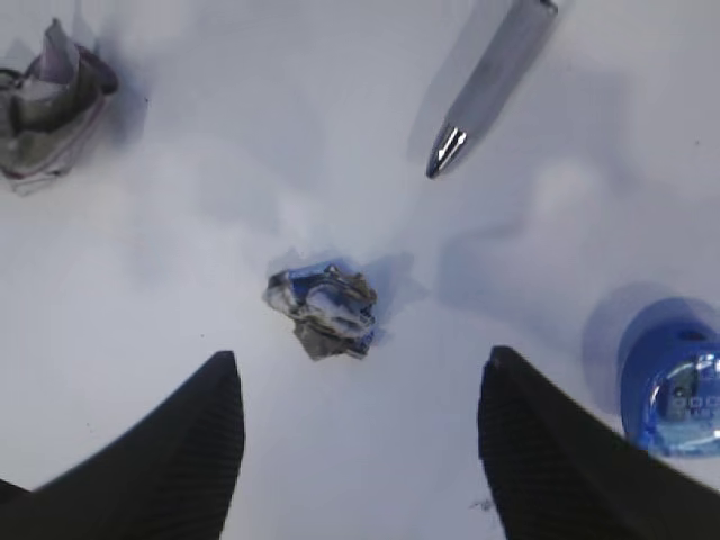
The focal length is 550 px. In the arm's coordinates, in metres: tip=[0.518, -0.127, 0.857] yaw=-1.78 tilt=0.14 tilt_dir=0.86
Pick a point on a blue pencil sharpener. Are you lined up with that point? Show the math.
Blue pencil sharpener: at (671, 368)
Spot straight below the gripper: (375, 258)
Error right in the picture ≈ 0.088 m
Error up in the picture ≈ -0.022 m
Picture right, in the arm's axes = (cos(yaw), sin(yaw)) = (cos(-1.78), sin(-1.78)) = (-0.208, -0.978)
Picture up, in the arm's axes = (-sin(yaw), cos(yaw)) = (0.978, -0.208)
Move = error right * picture right + error up * picture up = 0.088 * (-0.208, -0.978) + (-0.022) * (0.978, -0.208) = (-0.040, -0.081) m
New position = tip + move = (0.518, -0.127) + (-0.040, -0.081) = (0.478, -0.208) m
Distance to move = sqrt((-0.040)^2 + (-0.081)^2) = 0.090 m
Lined up (within 0.02 m)? 0.090 >= 0.02, so no
